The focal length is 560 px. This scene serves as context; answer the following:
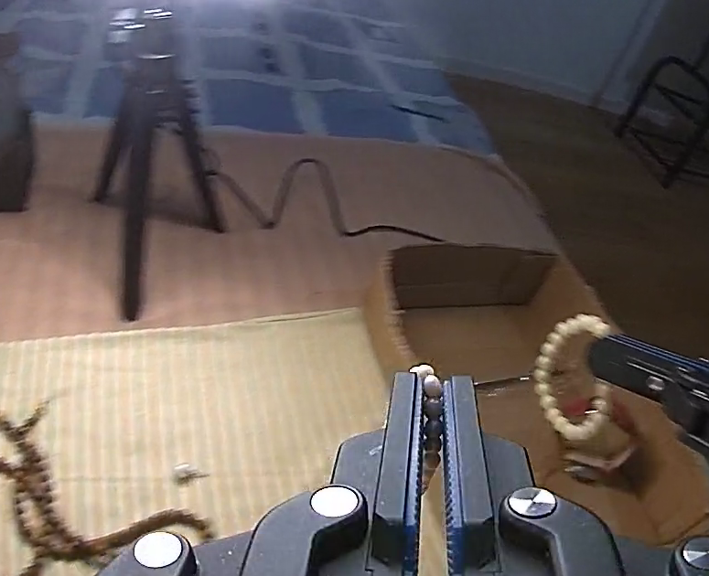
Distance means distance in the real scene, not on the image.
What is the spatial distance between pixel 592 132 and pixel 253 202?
1.690 meters

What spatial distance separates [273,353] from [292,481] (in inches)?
3.85

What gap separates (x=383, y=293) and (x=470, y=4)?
5.264 ft

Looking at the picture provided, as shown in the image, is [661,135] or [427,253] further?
[661,135]

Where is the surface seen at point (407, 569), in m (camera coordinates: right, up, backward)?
(0.007, -0.040, -0.074)

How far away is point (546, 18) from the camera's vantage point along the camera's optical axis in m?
1.728

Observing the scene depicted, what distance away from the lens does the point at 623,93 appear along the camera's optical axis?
202.0cm

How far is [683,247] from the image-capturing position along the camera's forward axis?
4.665ft

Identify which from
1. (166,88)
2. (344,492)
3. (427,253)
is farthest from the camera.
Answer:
(427,253)

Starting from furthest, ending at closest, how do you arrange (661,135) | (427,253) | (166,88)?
(661,135) > (427,253) > (166,88)

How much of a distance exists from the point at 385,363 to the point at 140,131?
0.729 feet

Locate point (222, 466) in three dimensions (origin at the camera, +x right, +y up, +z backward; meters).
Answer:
(-0.080, -0.106, -0.317)

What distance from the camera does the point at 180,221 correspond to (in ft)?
1.514

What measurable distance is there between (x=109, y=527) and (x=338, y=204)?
1.175 ft

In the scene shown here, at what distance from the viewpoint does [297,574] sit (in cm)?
6.7

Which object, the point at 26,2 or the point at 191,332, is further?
the point at 26,2

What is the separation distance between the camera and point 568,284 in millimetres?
442

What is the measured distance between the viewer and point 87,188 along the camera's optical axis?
458 millimetres

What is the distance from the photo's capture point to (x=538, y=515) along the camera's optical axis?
3.01 inches

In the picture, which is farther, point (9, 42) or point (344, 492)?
point (9, 42)

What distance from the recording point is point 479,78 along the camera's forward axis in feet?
6.088

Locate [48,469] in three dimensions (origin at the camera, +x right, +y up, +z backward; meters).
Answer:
(-0.178, -0.105, -0.279)

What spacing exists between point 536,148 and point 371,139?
111.0 centimetres
